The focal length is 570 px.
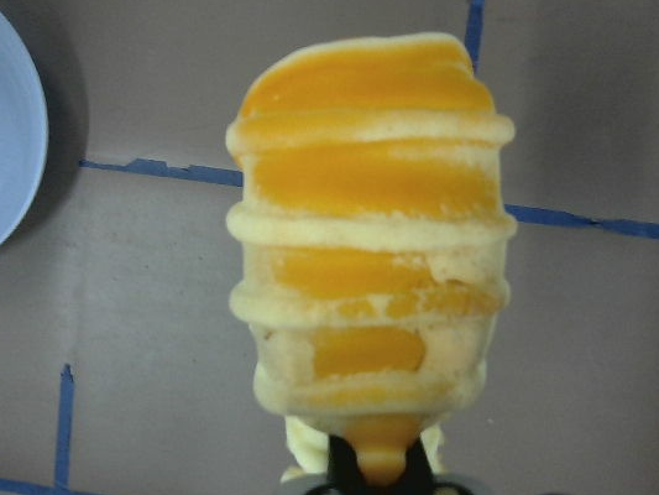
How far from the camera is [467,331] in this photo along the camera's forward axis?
5.33 inches

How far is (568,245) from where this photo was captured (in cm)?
37.3

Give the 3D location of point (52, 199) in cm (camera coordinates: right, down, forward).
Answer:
(-18.8, -3.2, 38.8)

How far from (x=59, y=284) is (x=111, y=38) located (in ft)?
0.553

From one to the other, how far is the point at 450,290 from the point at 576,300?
28.0 cm

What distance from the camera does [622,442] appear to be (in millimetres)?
386

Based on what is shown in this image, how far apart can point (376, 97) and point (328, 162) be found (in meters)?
0.019

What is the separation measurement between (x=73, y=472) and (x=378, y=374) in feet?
1.192

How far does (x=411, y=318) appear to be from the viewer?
0.130 meters

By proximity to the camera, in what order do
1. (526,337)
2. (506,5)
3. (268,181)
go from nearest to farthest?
(268,181)
(506,5)
(526,337)

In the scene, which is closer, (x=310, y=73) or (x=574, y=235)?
(x=310, y=73)

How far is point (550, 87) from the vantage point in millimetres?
361

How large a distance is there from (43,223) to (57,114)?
74 mm

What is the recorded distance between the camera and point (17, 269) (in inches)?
15.56

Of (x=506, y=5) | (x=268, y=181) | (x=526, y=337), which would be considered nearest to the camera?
(x=268, y=181)

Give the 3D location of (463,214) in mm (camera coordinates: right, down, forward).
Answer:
(31, -8, 131)

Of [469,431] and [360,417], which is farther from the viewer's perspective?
[469,431]

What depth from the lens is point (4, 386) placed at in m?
0.406

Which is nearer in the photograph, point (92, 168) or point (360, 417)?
point (360, 417)

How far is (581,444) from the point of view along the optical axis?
15.28 inches

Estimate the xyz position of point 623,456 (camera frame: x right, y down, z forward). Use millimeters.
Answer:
(200, 142, 387)

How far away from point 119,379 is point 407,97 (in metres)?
0.340

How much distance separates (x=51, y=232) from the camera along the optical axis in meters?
0.391
